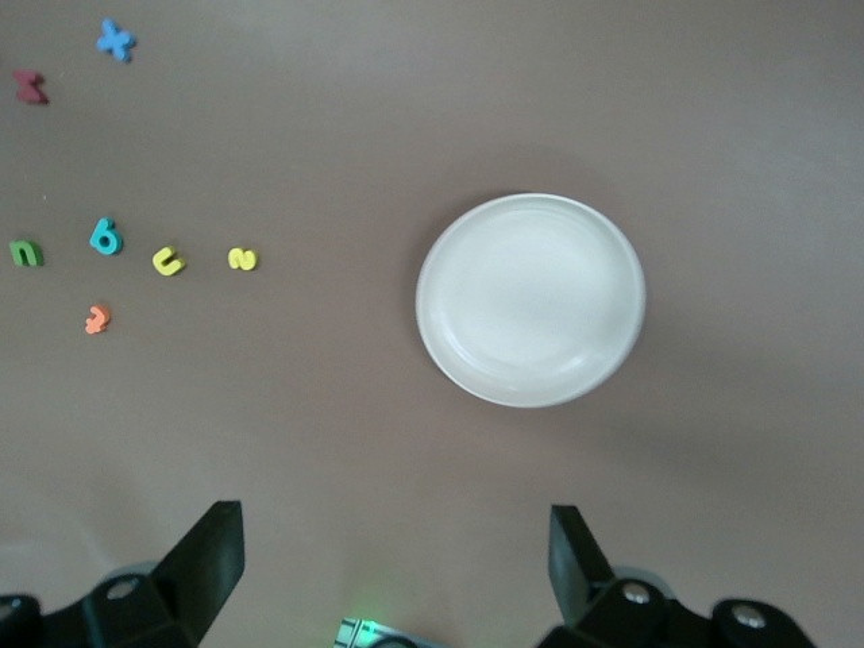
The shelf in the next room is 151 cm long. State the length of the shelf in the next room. The shelf in the next room is 151 cm long.
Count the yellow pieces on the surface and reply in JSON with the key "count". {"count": 2}
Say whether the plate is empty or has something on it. The plate is empty.
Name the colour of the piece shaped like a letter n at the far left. Green
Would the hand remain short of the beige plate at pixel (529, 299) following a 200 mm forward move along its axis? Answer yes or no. Yes
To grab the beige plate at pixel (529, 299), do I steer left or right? Right
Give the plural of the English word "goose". Geese
